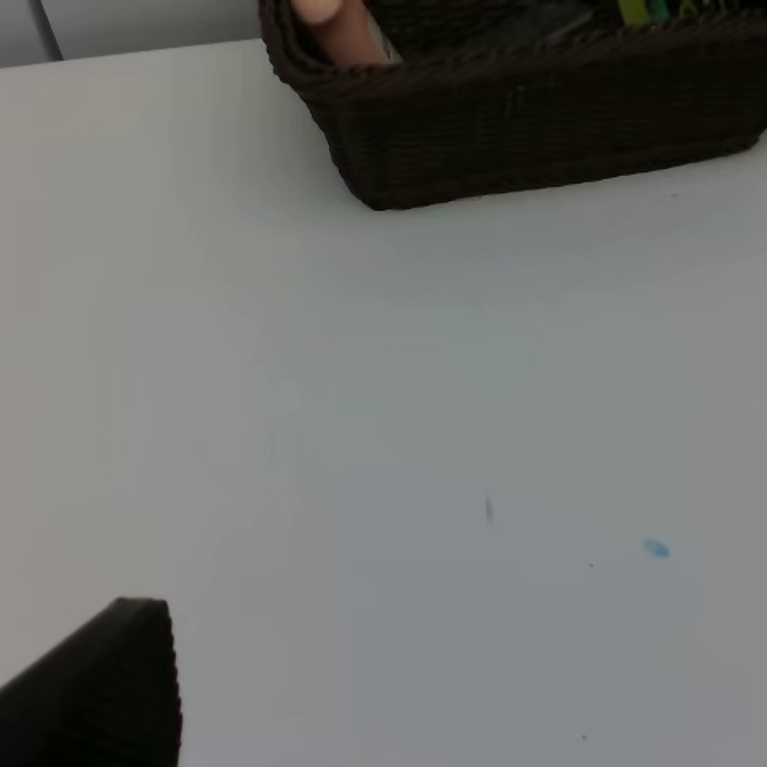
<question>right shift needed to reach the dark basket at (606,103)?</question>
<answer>yes</answer>
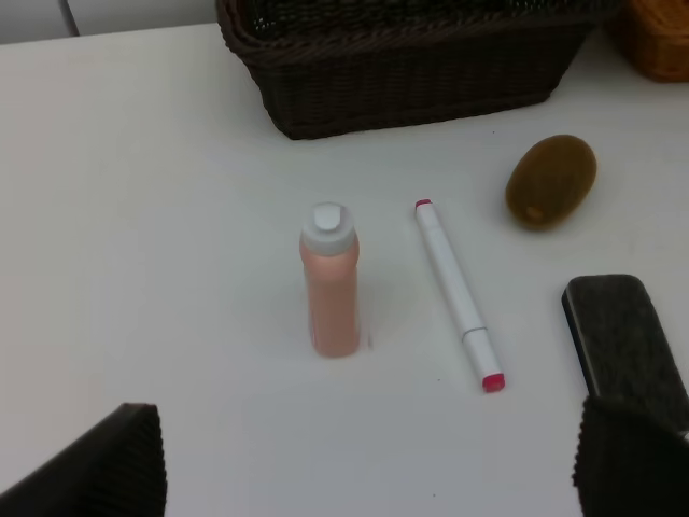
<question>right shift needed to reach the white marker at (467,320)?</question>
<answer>yes</answer>
